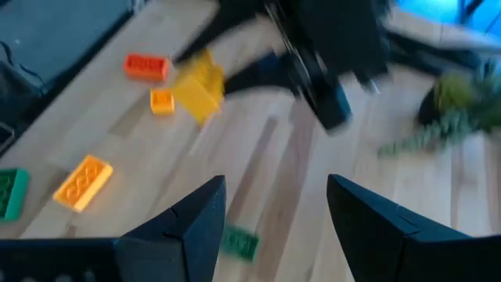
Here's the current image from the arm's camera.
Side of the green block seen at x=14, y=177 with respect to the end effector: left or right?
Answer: left
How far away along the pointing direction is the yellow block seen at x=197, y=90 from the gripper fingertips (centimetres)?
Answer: 9.4 centimetres
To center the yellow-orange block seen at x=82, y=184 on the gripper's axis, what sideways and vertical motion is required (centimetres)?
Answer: 23.1 centimetres to the left, then 10.8 centimetres down
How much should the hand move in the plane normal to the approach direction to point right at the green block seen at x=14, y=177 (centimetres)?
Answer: 31.3 centimetres to the left, then 9.7 centimetres down
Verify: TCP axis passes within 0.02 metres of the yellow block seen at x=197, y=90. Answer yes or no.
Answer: no
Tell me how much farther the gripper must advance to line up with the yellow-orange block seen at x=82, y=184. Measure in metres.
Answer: 0.185 metres
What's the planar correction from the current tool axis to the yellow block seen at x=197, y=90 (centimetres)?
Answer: 5.3 centimetres to the left, then 2.5 centimetres up
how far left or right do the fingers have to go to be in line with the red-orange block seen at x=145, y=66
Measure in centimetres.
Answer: 19.1 centimetres to the left
